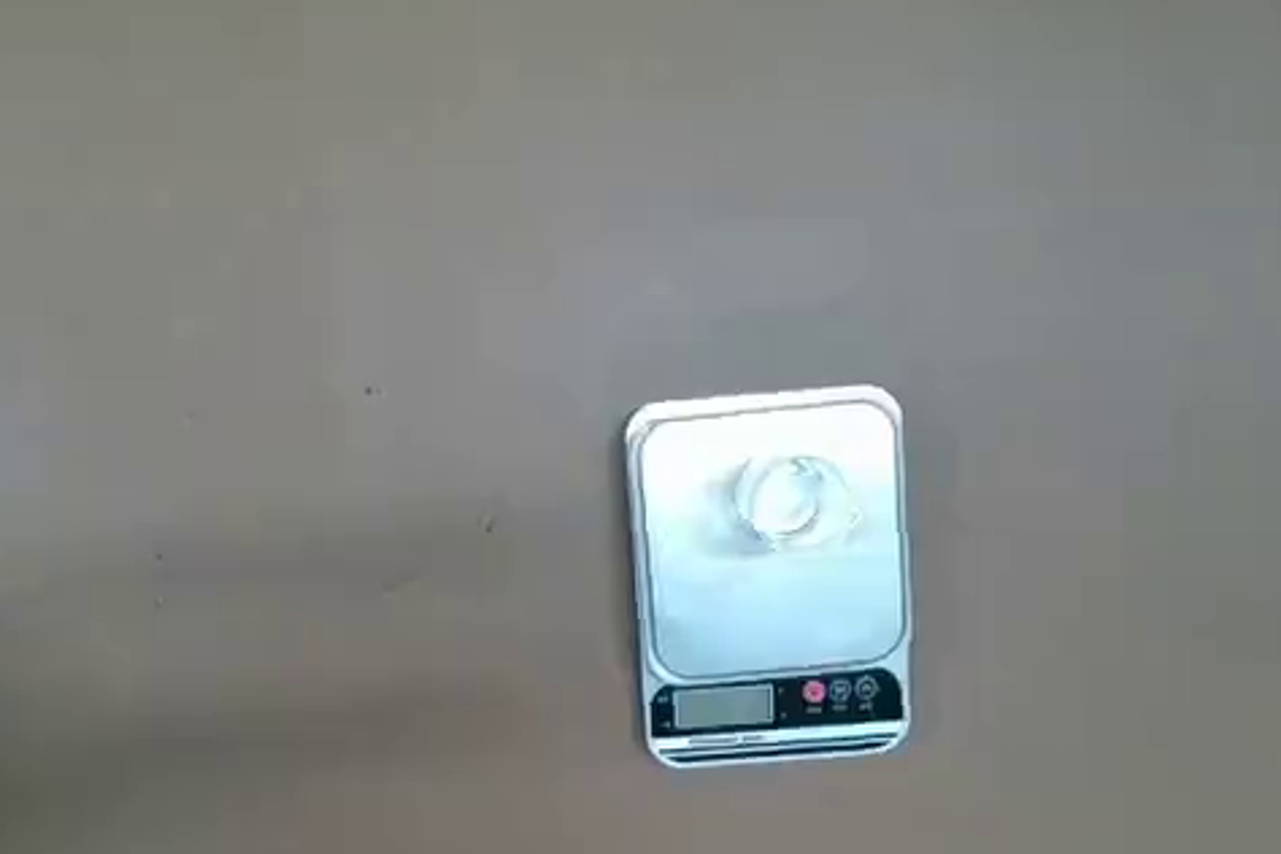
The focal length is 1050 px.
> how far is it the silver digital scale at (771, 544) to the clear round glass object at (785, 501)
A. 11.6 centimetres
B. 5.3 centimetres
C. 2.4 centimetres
C.
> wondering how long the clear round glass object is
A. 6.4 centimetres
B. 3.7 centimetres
A.
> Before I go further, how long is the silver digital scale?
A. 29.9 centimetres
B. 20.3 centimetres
B.
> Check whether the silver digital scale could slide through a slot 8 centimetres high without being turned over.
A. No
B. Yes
B.
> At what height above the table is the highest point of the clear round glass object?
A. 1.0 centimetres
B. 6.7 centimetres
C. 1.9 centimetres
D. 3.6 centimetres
D.
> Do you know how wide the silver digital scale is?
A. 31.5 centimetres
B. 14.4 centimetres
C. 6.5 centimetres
B.
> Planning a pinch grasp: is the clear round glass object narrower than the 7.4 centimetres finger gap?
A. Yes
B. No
A.
